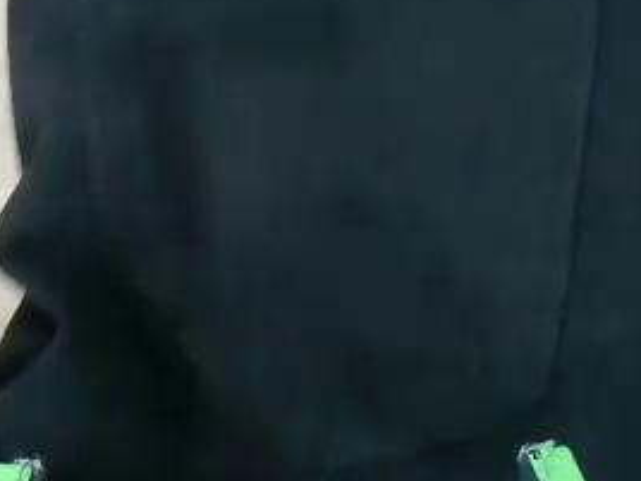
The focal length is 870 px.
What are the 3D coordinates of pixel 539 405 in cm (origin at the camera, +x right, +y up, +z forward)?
(5.1, -3.9, 19.6)

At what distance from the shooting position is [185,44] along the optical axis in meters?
0.195

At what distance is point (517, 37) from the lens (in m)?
0.194

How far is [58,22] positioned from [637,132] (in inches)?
5.62

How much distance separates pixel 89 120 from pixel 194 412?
0.076 metres

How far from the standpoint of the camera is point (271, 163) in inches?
7.70

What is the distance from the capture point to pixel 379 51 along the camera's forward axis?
195 millimetres

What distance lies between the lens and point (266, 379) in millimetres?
205

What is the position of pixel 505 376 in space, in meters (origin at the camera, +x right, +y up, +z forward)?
(0.043, -0.032, 0.196)

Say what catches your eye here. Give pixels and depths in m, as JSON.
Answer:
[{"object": "black garment", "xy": [381, 101], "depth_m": 0.195}]

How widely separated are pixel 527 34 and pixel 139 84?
0.300ft

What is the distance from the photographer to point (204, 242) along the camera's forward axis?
20.0cm

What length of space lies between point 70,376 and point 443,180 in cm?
10.2

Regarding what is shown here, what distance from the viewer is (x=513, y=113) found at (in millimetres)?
194

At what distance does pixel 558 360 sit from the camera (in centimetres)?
19.5
